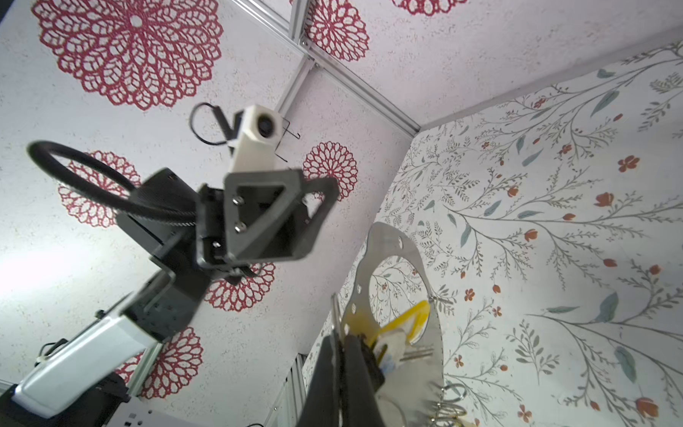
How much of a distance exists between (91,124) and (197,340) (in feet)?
1.835

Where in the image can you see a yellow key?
[411,319]

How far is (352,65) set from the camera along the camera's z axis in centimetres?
68.0

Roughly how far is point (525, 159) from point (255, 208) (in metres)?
0.381

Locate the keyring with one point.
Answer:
(456, 411)

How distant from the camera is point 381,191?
807 mm

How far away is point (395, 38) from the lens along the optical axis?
1.713ft

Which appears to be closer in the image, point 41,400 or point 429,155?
point 41,400

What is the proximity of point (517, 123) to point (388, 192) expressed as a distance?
36.0cm

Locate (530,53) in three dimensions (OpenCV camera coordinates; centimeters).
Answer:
(31.0, -24.5, 40.9)

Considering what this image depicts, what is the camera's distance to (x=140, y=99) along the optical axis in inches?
23.99

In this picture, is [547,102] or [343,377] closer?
[343,377]

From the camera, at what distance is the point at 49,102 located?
0.564 metres

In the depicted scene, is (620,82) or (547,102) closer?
(620,82)

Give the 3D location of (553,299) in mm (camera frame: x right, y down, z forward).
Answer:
(217, 82, 263)

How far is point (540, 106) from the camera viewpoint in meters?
0.386

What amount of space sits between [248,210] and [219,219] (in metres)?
0.030

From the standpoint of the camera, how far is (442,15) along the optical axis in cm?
42.7

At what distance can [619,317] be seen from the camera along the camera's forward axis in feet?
0.709
